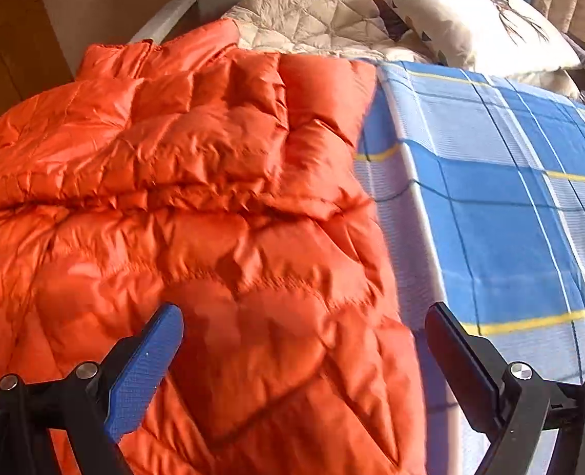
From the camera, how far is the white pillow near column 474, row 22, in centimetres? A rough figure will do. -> roughly 46 cm
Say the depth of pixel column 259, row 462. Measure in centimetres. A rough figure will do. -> roughly 12 cm
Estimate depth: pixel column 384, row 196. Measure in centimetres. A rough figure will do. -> roughly 24 cm
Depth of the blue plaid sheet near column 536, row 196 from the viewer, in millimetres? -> roughly 234 mm
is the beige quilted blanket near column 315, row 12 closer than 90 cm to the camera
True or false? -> true
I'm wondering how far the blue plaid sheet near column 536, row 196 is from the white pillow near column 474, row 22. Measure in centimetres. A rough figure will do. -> roughly 49 cm
